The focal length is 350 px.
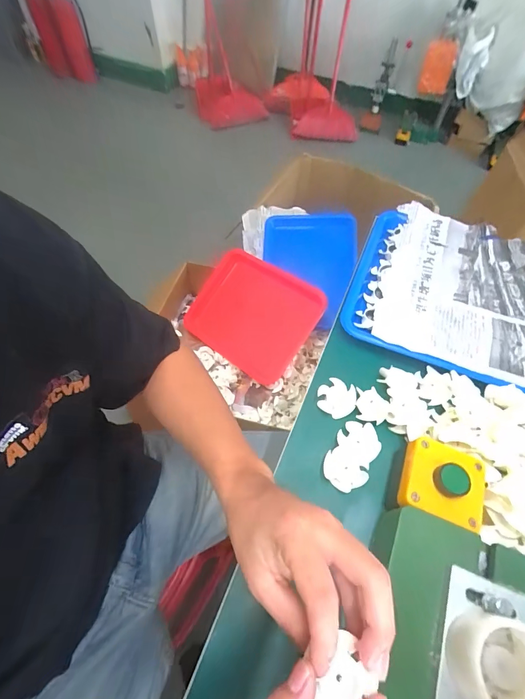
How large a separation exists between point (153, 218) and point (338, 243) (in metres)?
0.56

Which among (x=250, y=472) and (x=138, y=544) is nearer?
(x=250, y=472)

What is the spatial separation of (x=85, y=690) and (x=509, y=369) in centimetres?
60.2

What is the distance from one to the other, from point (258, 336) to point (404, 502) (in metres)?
0.66

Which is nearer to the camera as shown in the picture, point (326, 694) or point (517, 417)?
point (326, 694)

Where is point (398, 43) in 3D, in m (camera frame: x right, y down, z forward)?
(0.673, -1.523, 1.735)

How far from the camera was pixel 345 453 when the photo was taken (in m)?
0.37

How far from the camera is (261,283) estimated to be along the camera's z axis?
93.1 cm

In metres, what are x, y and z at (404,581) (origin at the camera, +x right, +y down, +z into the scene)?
(0.112, 0.183, 0.276)

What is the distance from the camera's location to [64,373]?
0.867 feet

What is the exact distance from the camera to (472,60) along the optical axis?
1.69m

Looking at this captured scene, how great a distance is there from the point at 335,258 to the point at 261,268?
0.27m

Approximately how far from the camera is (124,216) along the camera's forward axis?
1.07m

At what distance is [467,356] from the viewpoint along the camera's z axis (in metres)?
0.43

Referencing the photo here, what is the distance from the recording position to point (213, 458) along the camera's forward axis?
310 millimetres

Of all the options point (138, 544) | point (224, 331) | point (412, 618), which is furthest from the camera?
point (224, 331)

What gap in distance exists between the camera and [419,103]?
77.97 inches

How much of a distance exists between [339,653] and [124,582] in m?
0.30

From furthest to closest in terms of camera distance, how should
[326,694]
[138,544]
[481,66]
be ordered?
1. [481,66]
2. [138,544]
3. [326,694]

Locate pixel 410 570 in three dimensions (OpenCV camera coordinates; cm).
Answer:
(11.7, 17.6, 27.8)

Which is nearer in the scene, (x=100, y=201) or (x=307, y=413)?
(x=307, y=413)

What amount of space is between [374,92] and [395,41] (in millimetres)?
372

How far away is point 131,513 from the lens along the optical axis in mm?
431
